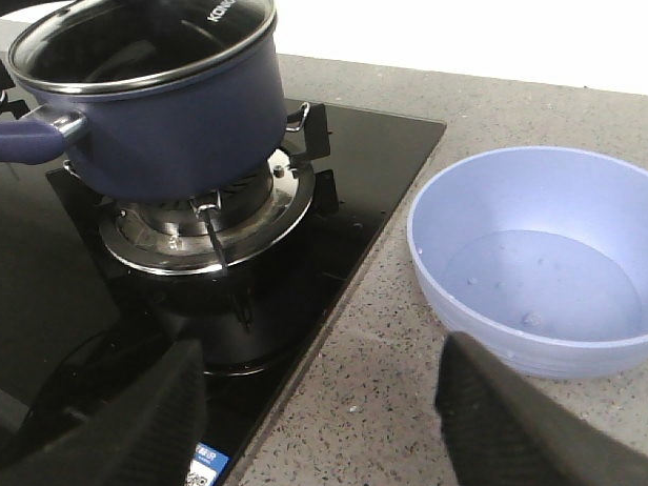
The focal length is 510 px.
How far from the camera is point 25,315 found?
363 mm

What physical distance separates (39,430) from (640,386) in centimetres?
33.0

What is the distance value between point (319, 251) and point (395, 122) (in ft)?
0.588

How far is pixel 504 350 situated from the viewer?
24.0 centimetres

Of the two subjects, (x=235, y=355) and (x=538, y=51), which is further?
(x=538, y=51)

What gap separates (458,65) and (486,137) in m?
0.136

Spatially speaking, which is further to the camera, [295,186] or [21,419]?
[295,186]

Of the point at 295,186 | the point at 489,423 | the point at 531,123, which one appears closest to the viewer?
the point at 489,423

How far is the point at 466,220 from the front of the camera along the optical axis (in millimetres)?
342

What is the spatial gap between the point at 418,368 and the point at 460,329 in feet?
0.168

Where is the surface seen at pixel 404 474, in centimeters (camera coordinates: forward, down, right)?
(25.8, 11.4, 4.0)

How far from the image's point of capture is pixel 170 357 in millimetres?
102

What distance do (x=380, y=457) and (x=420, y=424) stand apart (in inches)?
1.08

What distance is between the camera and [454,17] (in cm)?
51.7

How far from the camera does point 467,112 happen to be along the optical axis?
48.6 centimetres

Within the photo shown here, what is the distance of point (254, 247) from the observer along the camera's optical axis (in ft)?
1.209

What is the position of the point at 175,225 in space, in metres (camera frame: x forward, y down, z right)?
(0.376, -0.013, -0.108)

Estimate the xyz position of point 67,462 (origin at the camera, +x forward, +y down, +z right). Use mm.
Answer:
(69, 29, -34)

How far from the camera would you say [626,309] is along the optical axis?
29.2 cm

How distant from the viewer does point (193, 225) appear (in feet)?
1.223

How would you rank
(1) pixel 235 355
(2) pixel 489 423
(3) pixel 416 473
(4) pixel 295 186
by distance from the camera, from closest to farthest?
(2) pixel 489 423 < (3) pixel 416 473 < (1) pixel 235 355 < (4) pixel 295 186

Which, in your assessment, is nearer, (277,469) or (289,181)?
(277,469)

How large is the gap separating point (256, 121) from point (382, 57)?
1.010ft
